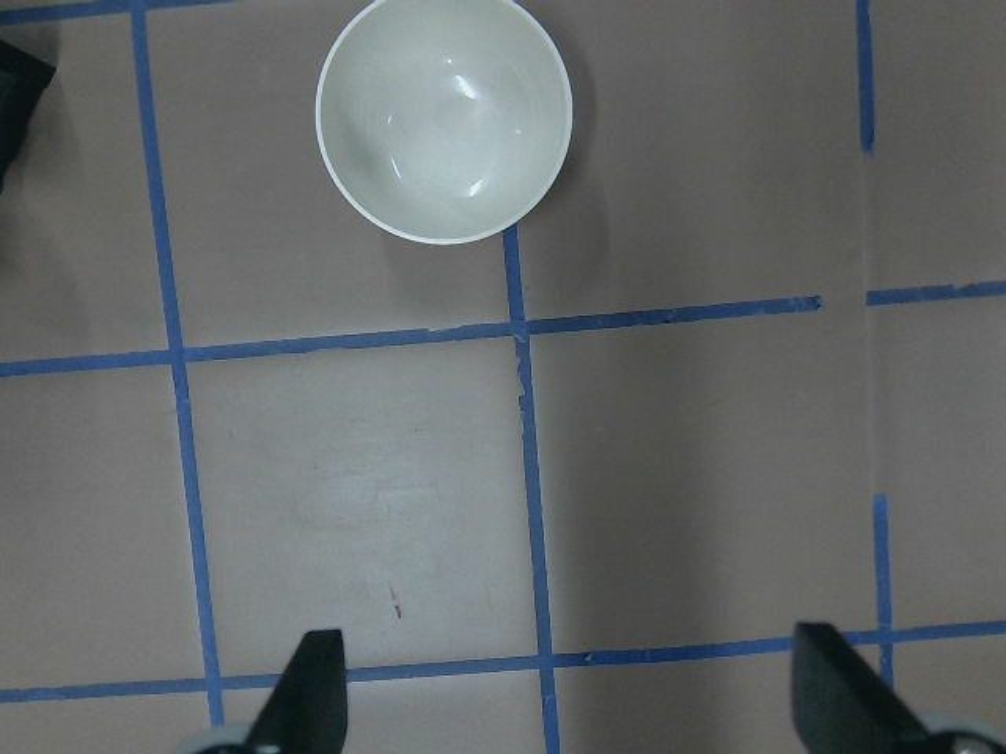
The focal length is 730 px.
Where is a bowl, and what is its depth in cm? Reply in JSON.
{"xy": [445, 98], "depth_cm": 49.0}
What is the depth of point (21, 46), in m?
0.494
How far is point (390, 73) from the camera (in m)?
0.470
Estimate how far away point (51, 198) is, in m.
0.502
